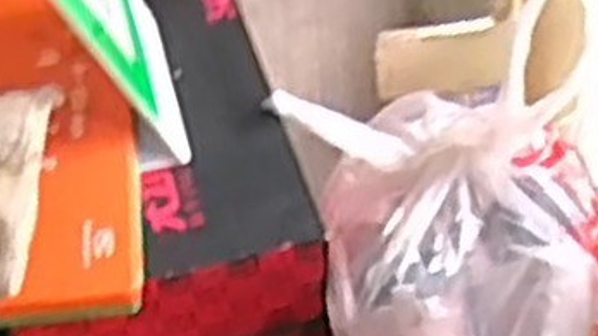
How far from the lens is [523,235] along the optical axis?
66.6 cm

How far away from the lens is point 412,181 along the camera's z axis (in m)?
0.701

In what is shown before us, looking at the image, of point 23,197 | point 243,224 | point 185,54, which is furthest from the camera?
point 185,54

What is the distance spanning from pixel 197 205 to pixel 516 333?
18.0 cm

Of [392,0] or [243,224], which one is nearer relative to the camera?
[243,224]

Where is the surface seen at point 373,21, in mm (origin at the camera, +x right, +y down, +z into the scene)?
(62, -122, 1059)

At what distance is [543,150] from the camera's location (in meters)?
0.708

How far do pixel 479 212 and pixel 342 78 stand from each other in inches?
13.29

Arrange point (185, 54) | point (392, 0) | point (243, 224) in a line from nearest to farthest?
1. point (243, 224)
2. point (185, 54)
3. point (392, 0)

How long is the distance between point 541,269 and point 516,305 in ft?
0.079

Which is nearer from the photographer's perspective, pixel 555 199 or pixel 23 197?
pixel 23 197

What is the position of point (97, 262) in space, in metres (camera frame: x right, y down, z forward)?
(-0.096, 0.045, 0.603)

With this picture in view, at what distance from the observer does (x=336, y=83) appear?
1.008 meters

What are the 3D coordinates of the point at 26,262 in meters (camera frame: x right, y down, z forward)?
(-0.127, 0.044, 0.592)

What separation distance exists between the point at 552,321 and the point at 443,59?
260 mm

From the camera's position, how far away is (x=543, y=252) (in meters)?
0.660

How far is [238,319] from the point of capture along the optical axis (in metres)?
0.669

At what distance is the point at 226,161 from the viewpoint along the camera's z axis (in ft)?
2.208

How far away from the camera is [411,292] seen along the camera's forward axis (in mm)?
648

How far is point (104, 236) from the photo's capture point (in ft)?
2.003

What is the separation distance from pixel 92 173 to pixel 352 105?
16.12 inches

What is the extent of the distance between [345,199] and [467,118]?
8.4 cm
